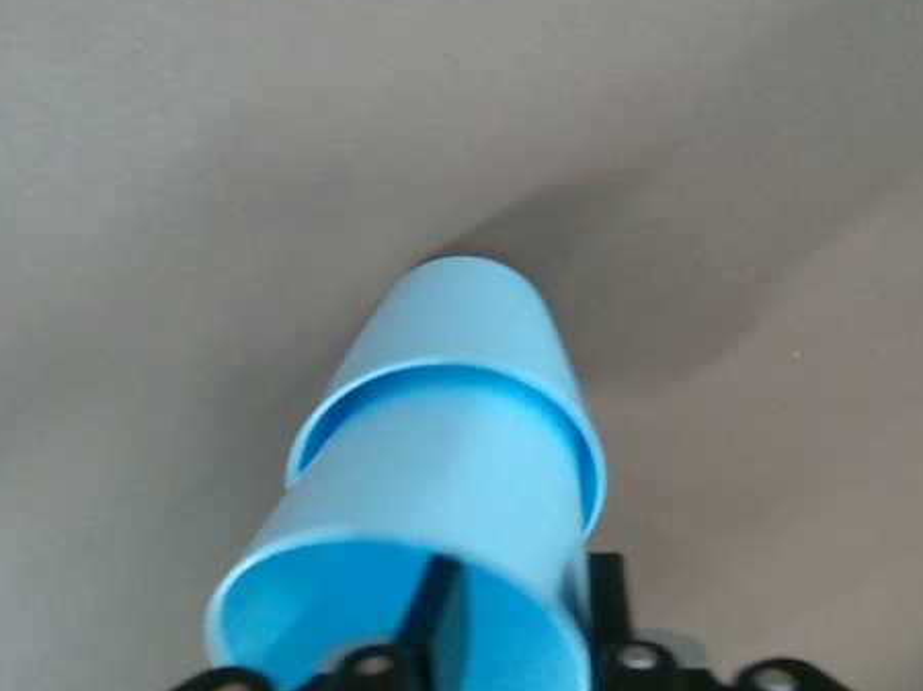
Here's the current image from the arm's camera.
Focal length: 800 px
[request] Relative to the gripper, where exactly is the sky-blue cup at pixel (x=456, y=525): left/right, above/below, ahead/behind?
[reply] 9 millimeters to the left, then 28 millimeters up, then 33 millimeters back
